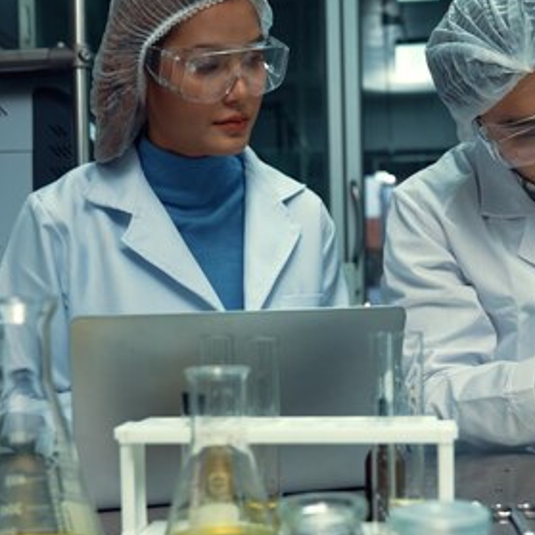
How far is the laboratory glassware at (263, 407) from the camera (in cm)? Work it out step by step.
Edges: (265, 336), (270, 500)
Real size ≈ 14.7 cm
Size in pixels = √((270 - 265)² + (500 - 336)²) = 164 px
Focal length ≈ 860 px
Depth = focal length × real size / size in pixels = 860 × 14.7 / 164 = 77.1 cm
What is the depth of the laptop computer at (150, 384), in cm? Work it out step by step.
Edges: (72, 413), (375, 403)
Real size ≈ 30.6 cm
Size in pixels = √((375 - 72)² + (413 - 403)²) = 303 px
Depth = focal length × real size / size in pixels = 860 × 30.6 / 303 = 86.9 cm
